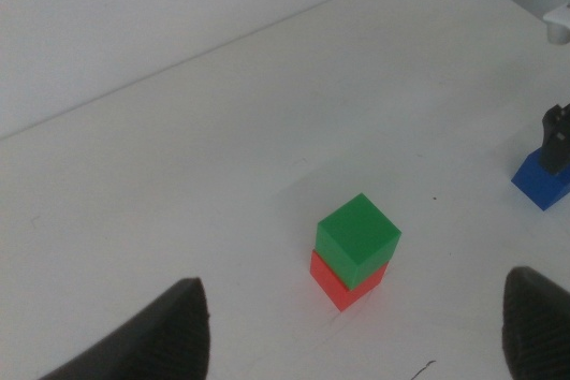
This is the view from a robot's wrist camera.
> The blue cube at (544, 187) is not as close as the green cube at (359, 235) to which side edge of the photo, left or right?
left
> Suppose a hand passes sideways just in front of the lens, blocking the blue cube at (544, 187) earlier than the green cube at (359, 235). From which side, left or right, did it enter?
right
